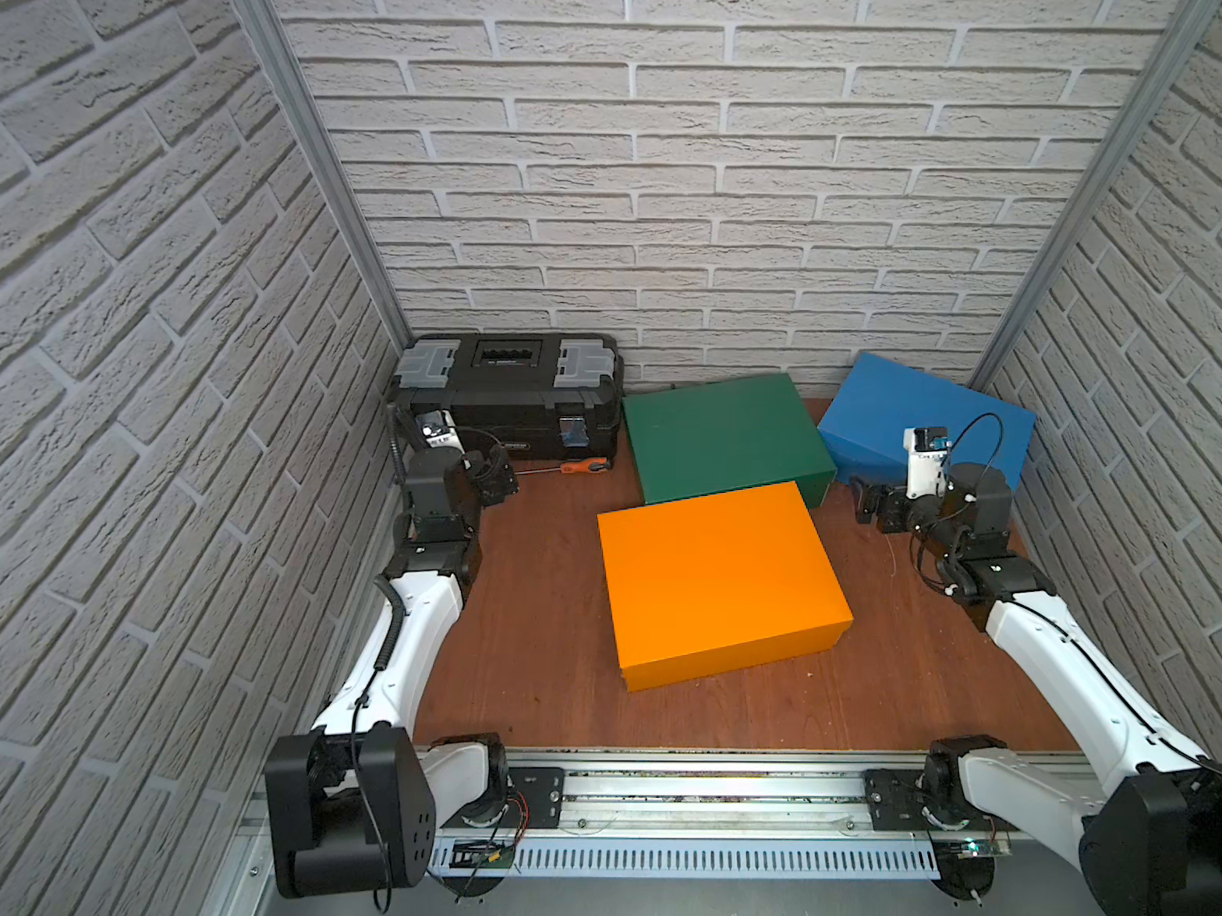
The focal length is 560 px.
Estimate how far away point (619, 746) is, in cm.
80.9
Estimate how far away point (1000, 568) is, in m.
0.591
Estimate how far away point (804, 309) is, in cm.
109.4
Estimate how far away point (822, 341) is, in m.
1.163
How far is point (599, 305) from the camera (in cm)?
109.2
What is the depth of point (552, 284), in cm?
105.8
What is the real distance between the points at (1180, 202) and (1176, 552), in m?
0.465
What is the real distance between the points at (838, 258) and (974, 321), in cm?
33.0
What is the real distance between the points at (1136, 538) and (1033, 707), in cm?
29.0
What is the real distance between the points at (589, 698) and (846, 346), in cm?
82.9
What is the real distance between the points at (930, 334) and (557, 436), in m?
0.773
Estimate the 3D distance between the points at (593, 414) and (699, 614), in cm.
40.0
